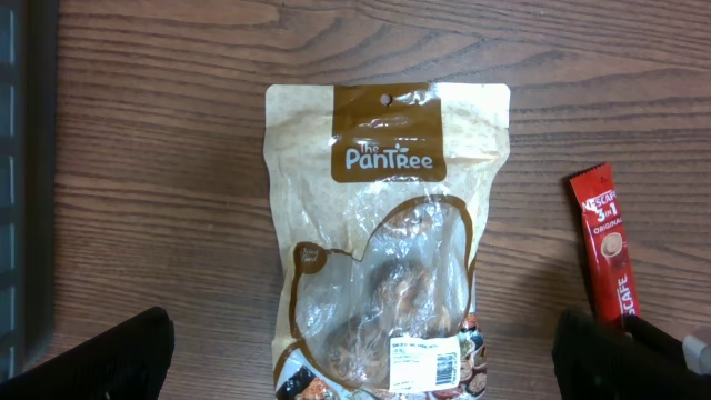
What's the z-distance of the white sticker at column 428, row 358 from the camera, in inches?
9.3in
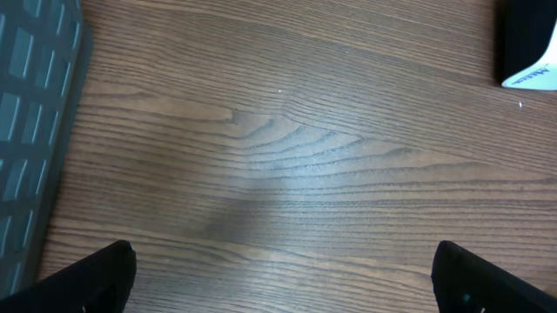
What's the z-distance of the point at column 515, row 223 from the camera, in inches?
12.1in
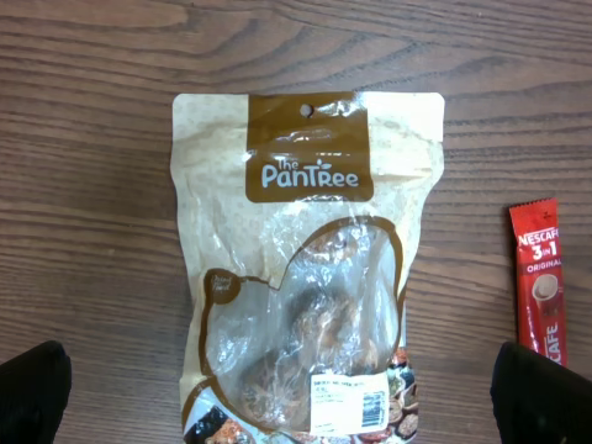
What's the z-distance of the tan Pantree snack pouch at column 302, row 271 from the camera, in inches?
8.9in
